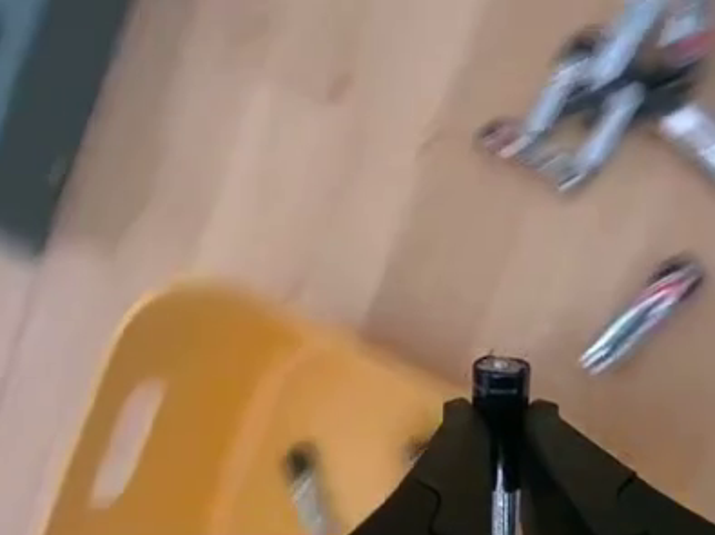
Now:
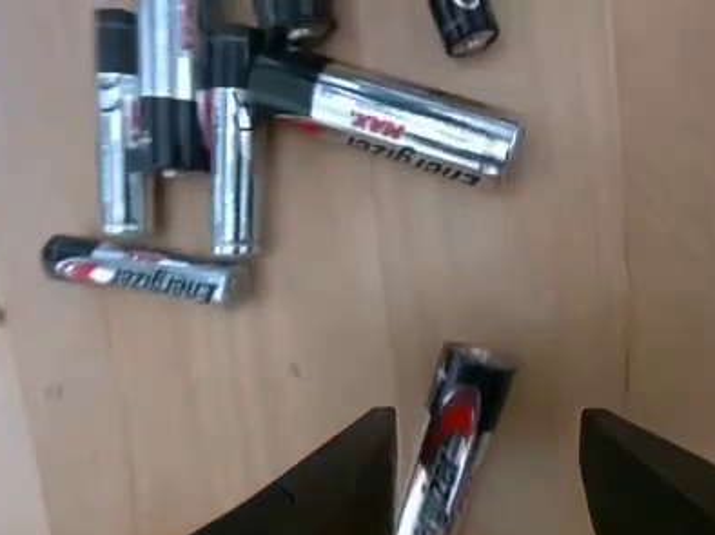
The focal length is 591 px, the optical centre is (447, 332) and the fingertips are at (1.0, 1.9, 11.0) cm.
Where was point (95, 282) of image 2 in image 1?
[501, 154]
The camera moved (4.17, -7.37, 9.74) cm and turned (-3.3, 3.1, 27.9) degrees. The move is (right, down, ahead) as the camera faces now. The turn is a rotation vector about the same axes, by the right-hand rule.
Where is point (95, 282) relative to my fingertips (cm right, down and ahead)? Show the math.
Same point in image 1: (501, 154)
Lens distortion: small
Without the rotation = (501, 154) rotated by (3.3, -3.1, -27.9) degrees = (371, 120)
Disparity in x = 371 - 95 = 276 px
Pixels from centre = 371 - 447 = -76 px
Depth = (focal length × move right - pixels from centre × move ahead) / disparity = (591 × 4.17 - (-76) × 9.74) / 276 = (2464.47 - (-740.24)) / 276 = 3204.71 / 276 = 11.6 cm
Right of the camera = (x - centre x) × depth / focal length = (95 - 447) × 11.6 / 591 = -6.9 cm
Down from the camera = (y - centre y) × depth / focal length = (282 - 332) × 11.6 / 591 = -1.0 cm
Offset = (right, down, depth) - fingertips = (-6.9, -1.0, 11.6) - (1.0, 1.9, 11.0) = (-7.9, -2.9, 0.6) cm
Between the fingers? no
